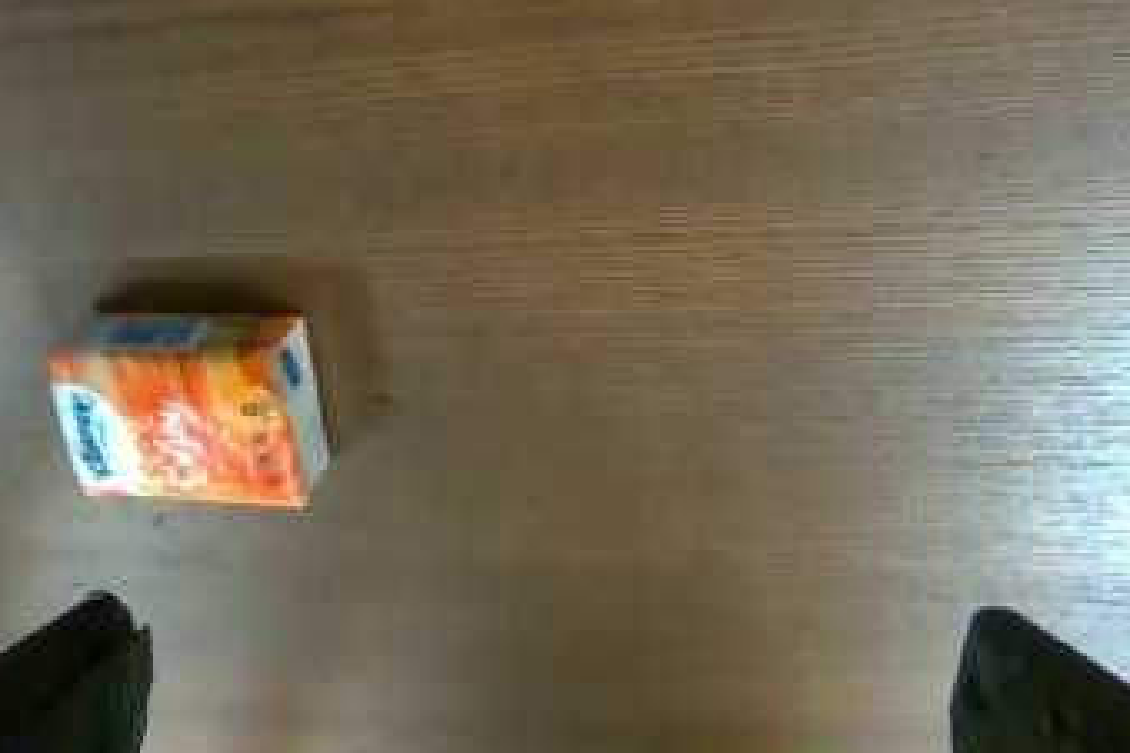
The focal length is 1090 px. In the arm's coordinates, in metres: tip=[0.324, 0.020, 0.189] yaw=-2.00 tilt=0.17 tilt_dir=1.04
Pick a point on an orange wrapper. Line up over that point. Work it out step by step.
Orange wrapper: pixel (188, 388)
Going straight down, the gripper lands at: (677, 98)
Offset right in the image ≈ -0.131 m
Offset up in the image ≈ -0.083 m
Image right, in the arm's axes = (cos(yaw), sin(yaw)) = (cos(-2.00), sin(-2.00)) = (-0.416, -0.909)
Image up, in the arm's axes = (-sin(yaw), cos(yaw)) = (0.909, -0.416)
Move = offset right * image right + offset up * image up = -0.131 * (-0.416, -0.909) + (-0.083) * (0.909, -0.416) = (-0.021, 0.154) m
Goal = tip + move = (0.324, 0.020) + (-0.021, 0.154) = (0.303, 0.174) m
Length of the move = sqrt((-0.021)^2 + 0.154^2) = 0.155 m
Already lined up (within 0.02 m)? 0.155 >= 0.02, so no
